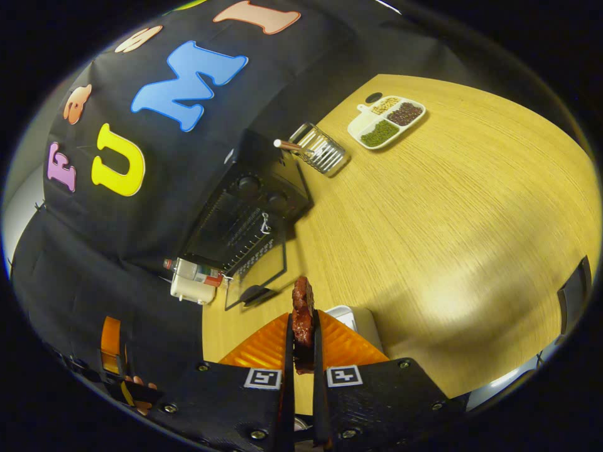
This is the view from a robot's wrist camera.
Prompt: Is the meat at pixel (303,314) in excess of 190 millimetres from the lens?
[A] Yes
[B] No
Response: [B] No

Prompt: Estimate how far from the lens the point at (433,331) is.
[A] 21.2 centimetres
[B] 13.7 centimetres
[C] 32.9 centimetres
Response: [B] 13.7 centimetres

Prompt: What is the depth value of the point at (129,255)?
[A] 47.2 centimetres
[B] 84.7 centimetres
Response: [B] 84.7 centimetres

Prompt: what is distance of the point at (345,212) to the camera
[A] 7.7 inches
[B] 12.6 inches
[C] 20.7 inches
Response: [B] 12.6 inches

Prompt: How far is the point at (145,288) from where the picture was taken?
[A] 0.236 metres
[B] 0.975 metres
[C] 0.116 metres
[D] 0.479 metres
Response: [B] 0.975 metres

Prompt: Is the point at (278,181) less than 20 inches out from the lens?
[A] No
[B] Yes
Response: [B] Yes

